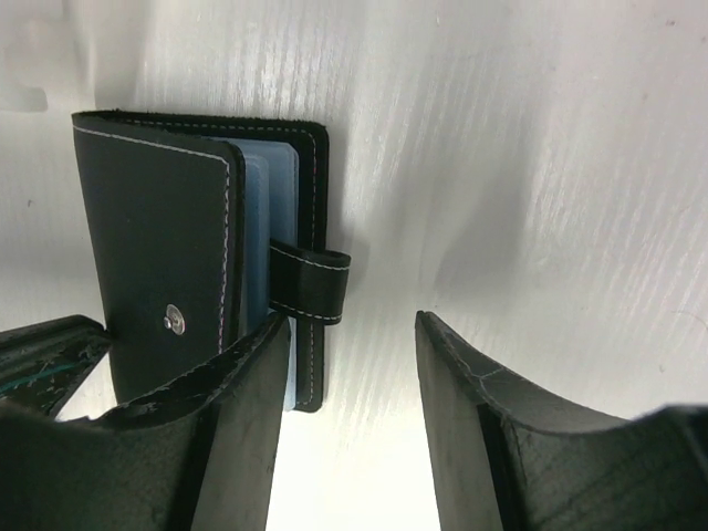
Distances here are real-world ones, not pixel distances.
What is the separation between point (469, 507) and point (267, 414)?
5.1 cm

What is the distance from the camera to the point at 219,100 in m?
0.146

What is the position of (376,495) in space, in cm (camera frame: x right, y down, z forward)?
(0.9, 9.2, 19.1)

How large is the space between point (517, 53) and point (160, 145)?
9.6cm

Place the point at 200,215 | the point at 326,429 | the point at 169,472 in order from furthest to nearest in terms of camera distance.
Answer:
the point at 326,429 > the point at 200,215 > the point at 169,472

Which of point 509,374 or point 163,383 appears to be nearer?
point 509,374

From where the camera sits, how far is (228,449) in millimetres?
76

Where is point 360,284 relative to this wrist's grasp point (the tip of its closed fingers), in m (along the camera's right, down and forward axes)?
(0.003, -0.011, 0.009)

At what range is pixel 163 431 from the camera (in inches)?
2.28

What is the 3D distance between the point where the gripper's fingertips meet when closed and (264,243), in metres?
0.037

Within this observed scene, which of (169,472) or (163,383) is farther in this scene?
(163,383)

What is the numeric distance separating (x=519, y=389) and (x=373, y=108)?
8.9 centimetres

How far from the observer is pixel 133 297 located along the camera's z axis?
149mm

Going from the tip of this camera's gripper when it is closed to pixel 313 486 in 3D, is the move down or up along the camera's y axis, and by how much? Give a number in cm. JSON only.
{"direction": "down", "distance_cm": 7.3}

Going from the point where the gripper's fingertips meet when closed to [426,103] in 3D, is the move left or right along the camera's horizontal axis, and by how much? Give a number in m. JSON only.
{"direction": "right", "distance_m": 0.022}

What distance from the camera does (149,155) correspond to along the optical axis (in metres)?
0.126

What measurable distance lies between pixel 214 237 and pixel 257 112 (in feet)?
0.148

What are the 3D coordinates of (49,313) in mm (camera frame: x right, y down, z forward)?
(-121, 19, 189)

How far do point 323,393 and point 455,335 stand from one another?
0.074 m

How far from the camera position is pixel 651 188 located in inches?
5.20

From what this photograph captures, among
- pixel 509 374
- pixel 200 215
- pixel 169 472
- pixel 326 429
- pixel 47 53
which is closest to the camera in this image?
pixel 169 472

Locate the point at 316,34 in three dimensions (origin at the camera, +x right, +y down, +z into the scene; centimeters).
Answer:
(-1.0, -6.5, 13.4)

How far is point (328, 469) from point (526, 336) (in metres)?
0.095

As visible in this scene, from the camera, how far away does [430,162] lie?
0.141m

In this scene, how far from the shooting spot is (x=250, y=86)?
143 millimetres

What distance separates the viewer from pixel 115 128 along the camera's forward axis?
129 millimetres
